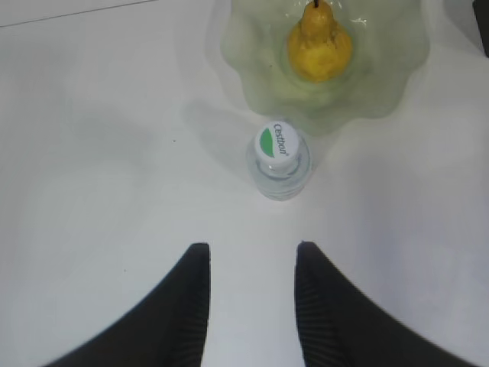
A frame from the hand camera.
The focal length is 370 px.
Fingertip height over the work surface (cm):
31.0
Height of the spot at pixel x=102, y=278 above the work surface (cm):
0.0
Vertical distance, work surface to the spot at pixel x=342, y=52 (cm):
5.1
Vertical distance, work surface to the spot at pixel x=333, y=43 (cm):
6.1
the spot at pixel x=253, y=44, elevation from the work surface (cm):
2.0
